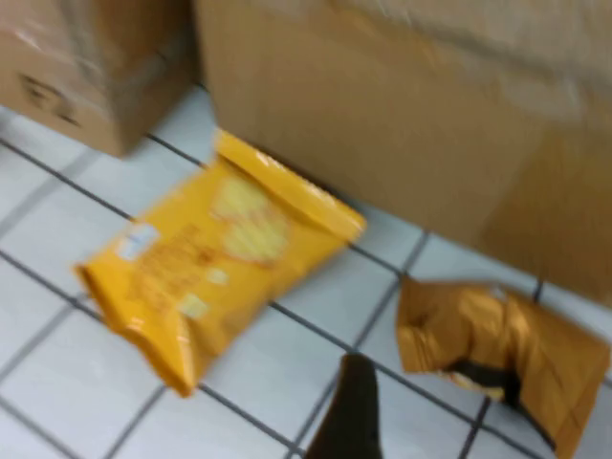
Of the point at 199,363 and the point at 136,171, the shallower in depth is the point at 199,363.
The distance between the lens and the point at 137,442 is 8 in.
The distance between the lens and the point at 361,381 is 4 in.
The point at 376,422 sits 4 in from the camera.
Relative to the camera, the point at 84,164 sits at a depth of 10 in.
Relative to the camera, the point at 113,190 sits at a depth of 10 in.
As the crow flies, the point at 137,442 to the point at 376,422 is 5 in.
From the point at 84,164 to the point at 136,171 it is 1 in.
